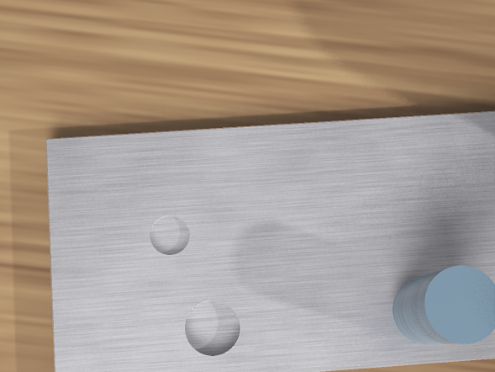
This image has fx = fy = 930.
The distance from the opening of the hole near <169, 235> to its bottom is 3 mm.
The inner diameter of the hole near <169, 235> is 15 mm.
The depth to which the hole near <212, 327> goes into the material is 7 mm.
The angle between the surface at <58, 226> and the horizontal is 0 degrees.
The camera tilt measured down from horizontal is 80 degrees.
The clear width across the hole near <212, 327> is 21 mm.
